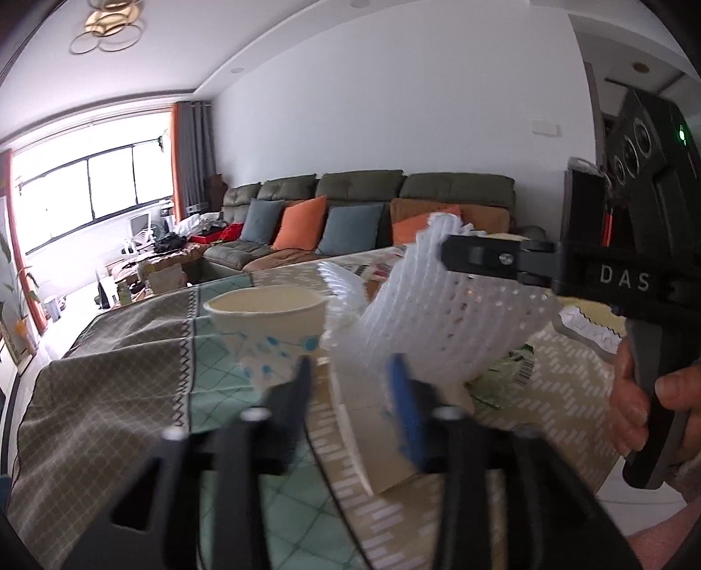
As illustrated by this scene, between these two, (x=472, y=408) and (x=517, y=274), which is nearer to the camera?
(x=517, y=274)

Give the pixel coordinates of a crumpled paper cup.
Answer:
(268, 326)

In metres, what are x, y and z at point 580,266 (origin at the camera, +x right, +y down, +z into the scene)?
(0.069, -0.006, 0.061)

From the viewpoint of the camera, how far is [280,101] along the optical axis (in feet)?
6.86

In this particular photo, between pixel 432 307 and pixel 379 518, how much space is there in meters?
0.11

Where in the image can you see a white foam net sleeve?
[441, 309]

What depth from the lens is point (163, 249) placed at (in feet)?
6.81

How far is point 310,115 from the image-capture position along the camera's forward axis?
194.1 cm

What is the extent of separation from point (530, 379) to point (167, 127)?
4.80m

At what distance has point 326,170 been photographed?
6.570 feet

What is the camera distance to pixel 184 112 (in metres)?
2.47

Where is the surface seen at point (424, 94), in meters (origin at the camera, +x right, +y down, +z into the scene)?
(0.455, -1.197, 1.370)

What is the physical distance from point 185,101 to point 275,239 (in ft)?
8.40

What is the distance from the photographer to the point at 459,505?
4.1 cm

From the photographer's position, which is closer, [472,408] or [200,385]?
[472,408]

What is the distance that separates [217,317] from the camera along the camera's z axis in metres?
0.15

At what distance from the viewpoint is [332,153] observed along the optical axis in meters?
1.93

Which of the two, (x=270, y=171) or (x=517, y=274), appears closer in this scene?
(x=517, y=274)

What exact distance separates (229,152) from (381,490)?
3472 mm
